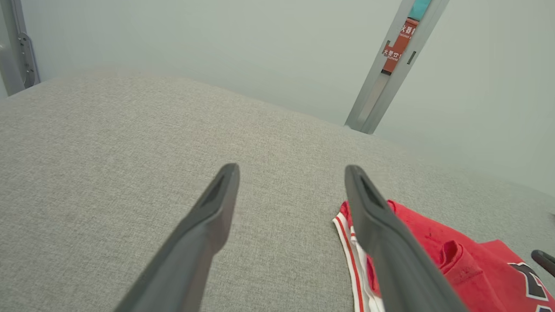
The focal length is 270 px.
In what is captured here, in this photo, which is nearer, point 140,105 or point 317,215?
point 317,215

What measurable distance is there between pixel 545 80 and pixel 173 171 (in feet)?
3.15

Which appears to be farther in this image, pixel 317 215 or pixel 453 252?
pixel 317 215

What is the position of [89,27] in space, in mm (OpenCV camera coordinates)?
(-519, -358, 720)

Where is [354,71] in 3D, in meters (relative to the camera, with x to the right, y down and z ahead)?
(0.212, -0.234, 0.717)

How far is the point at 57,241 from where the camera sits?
0.660ft

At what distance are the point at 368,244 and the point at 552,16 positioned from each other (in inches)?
35.47

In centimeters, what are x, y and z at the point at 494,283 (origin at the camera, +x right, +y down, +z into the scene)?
(20.1, 11.8, 22.7)

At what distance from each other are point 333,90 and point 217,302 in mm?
666

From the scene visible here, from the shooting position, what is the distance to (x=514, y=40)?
626 millimetres

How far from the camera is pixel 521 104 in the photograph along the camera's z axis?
0.71 m

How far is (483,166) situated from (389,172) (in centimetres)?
68.9

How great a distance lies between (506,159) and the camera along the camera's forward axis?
0.82 meters

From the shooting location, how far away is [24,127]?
285 mm

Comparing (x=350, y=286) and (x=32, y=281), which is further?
(x=350, y=286)

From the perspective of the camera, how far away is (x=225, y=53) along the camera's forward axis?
72.6 centimetres

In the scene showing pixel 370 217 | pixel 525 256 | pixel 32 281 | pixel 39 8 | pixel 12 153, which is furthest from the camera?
pixel 39 8

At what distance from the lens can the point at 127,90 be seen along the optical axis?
394 mm

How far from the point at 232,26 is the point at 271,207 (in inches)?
22.88

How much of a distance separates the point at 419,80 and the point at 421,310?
78.4 cm

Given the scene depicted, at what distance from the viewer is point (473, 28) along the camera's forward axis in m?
0.62

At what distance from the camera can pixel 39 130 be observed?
0.936ft

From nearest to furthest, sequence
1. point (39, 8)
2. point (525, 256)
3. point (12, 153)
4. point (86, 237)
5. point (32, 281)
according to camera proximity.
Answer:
point (32, 281) < point (86, 237) < point (12, 153) < point (525, 256) < point (39, 8)
